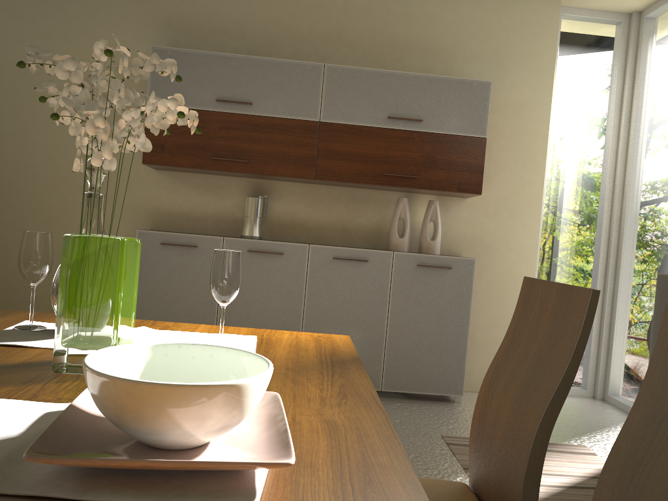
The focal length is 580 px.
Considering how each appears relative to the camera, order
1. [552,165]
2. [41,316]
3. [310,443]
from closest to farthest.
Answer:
[310,443] < [41,316] < [552,165]

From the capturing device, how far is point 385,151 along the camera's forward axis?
3.95 m

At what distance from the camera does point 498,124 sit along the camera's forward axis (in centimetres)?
434

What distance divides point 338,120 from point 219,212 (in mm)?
1104

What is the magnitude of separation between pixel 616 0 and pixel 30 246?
443 centimetres

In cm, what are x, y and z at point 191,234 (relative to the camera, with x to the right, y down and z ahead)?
(-96, -11, 389)

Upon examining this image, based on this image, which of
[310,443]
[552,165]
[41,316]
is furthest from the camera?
[552,165]

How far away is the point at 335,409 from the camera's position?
37.9 inches

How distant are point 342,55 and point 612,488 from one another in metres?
3.83

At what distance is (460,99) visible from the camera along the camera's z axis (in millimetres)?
3968

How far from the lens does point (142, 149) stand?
109 centimetres

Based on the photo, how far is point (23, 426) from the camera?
2.46 ft

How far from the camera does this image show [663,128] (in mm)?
4042

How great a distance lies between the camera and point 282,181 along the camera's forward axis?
13.9 feet

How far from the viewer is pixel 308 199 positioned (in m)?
4.27

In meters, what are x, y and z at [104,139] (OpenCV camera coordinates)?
(-0.40, -0.19, 1.01)

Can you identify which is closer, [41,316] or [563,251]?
[41,316]

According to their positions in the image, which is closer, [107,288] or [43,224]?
[107,288]

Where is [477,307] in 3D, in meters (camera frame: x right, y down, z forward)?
(1.08, 0.43, 4.36)

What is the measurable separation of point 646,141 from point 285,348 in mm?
3835

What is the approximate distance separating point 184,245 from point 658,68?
11.7 feet

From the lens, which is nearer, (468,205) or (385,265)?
(385,265)

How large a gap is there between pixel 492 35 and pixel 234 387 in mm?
4258
